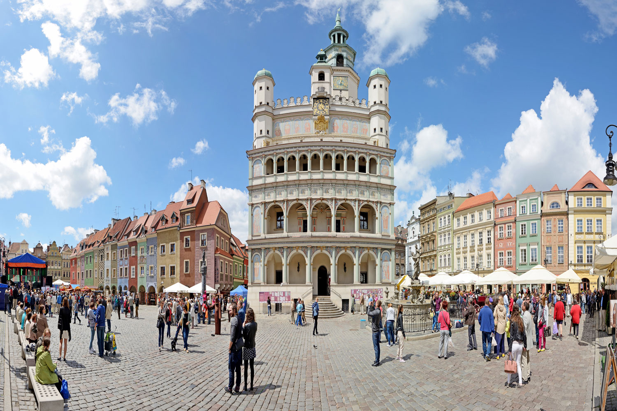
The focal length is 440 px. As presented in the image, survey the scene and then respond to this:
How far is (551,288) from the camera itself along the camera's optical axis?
49844 millimetres

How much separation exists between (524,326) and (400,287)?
67.7ft

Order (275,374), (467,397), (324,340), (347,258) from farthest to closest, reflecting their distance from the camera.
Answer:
(347,258)
(324,340)
(275,374)
(467,397)

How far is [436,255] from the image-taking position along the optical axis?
7125 cm

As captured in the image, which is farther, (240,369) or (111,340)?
(111,340)

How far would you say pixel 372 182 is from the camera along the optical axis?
42.6 metres

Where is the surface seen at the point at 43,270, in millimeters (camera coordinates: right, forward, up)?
(-33755, 55719, -8262)

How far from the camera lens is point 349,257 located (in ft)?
142

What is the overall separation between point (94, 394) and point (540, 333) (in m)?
14.1

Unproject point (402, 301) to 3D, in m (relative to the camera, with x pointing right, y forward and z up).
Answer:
(4.94, 23.05, -5.04)

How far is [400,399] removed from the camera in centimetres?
988

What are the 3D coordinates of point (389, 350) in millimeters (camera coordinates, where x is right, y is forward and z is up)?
(3053, 16422, -5450)

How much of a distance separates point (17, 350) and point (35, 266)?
84.3ft

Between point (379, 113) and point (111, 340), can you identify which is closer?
point (111, 340)

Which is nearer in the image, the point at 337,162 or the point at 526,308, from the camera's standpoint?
the point at 526,308

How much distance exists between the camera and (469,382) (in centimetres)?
1115

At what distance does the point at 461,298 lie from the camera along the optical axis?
31.9 m

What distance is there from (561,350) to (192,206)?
43536 mm

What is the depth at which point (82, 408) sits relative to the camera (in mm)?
9008

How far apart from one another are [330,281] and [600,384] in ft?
100

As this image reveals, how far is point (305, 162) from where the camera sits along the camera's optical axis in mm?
44094

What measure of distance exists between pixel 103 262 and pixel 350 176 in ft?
155

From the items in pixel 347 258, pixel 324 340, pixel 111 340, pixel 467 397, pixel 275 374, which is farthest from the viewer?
pixel 347 258
